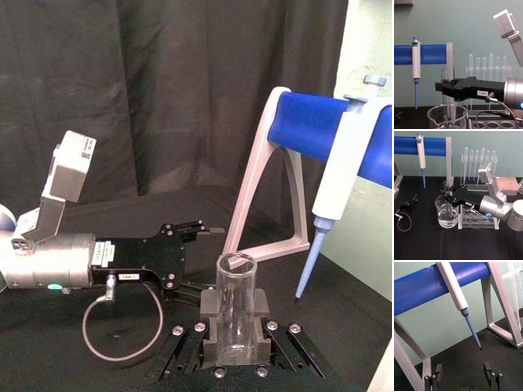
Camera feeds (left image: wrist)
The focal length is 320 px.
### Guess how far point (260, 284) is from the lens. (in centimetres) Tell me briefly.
In camera coordinates, point (260, 284) has a depth of 49 cm.

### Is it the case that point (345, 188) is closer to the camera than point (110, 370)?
Yes

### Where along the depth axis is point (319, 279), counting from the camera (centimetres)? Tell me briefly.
Measured from the camera, point (319, 279) is 50 cm away.

